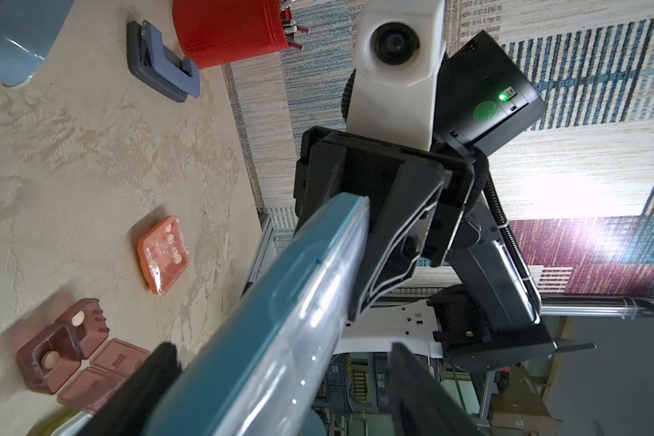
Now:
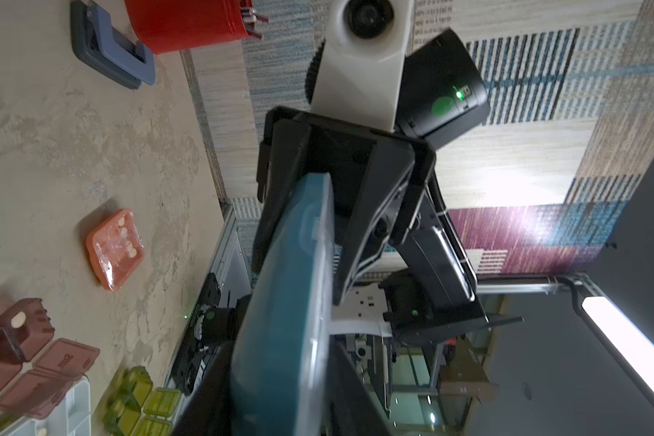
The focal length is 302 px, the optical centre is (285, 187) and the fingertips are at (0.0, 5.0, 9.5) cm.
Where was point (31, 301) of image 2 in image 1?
[89, 301]
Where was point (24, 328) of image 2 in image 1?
[83, 327]
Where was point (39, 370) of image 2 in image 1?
[95, 368]
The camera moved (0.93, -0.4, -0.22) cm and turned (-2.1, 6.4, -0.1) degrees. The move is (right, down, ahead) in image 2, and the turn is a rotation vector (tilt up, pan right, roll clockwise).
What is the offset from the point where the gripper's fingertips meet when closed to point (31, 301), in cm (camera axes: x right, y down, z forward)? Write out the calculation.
In image 1: (89, 301)
Lens distortion: small
Corrected for the turn = (89, 301) rotated by (2.1, -6.4, 0.1) degrees = (40, 297)
Parallax in x = 40 − 31 = 9 px, too small to triangulate
Estimated depth ≈ 23.5 cm
Right of the camera ≈ -19.9 cm
Down from the camera ≈ 8.3 cm
From the fingertips = (right, down, depth) − fingertips = (-19.9, 8.3, 23.5) − (0.0, 5.0, 9.5) = (-19.9, 3.3, 14.0) cm
Would the fingertips close on that exact spot? no
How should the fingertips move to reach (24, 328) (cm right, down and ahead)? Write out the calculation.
In image 1: (83, 327)
Lens distortion: small
Corrected for the turn = (83, 327) rotated by (2.1, -6.4, 0.1) degrees = (34, 325)
Parallax in x = 34 − 24 = 10 px
Pixels from centre = 34 − 285 = -251 px
Depth = (focal length × move right − pixels from centre × move ahead) / parallax = (302 × 0.93 − (-251) × (-0.22)) / 10 = (280.86 − 55.22) / 10 = 225.64 / 10 = 22.6 cm
Right of the camera ≈ -19.6 cm
Down from the camera ≈ 9.9 cm
From the fingertips = (right, down, depth) − fingertips = (-19.6, 9.9, 22.6) − (0.0, 5.0, 9.5) = (-19.6, 4.9, 13.1) cm
Would the fingertips close on that exact spot? no
